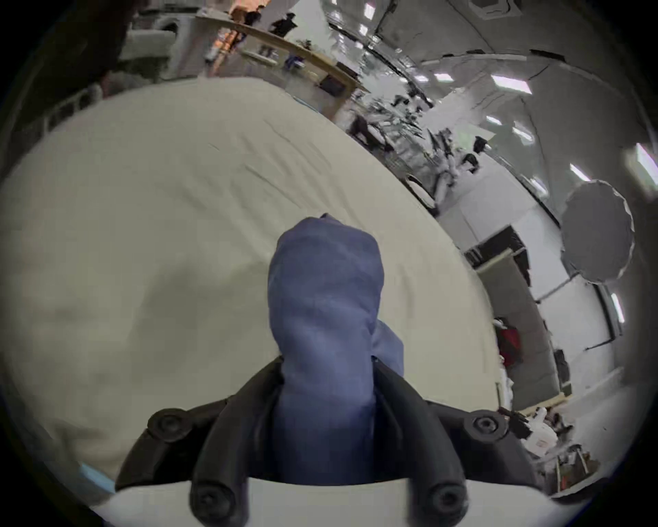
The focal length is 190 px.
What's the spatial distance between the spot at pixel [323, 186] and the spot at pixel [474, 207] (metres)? approximately 3.407 m
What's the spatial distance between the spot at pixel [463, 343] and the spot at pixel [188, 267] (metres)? approximately 0.620 m
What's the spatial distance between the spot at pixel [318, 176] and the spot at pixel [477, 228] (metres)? approximately 3.210 m
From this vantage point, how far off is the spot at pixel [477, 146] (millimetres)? approximately 1756 mm
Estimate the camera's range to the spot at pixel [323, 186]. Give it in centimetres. approximately 36.1 cm
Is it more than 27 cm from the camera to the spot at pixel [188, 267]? no
